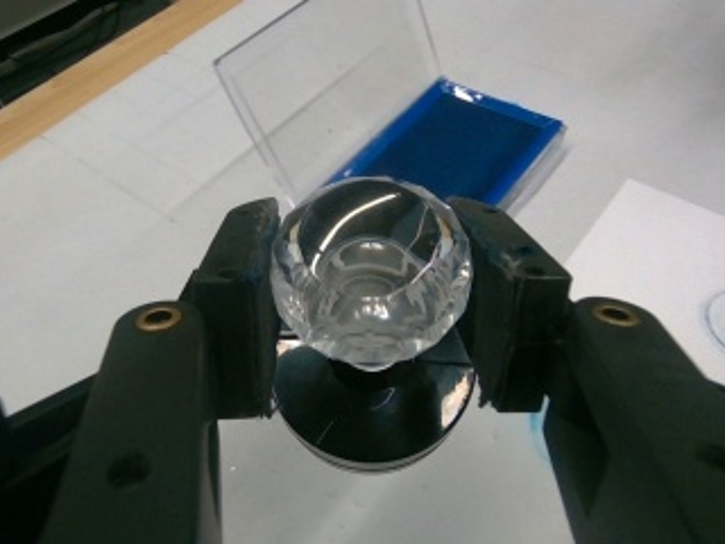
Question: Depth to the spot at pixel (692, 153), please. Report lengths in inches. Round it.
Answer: ~11in.

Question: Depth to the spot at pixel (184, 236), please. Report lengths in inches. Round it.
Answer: ~11in.

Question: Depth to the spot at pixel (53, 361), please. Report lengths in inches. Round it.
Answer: ~9in.

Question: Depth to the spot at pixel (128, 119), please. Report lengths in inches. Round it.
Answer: ~14in.

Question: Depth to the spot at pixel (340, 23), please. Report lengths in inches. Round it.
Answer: ~10in.

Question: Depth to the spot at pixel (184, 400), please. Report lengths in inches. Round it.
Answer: ~2in.

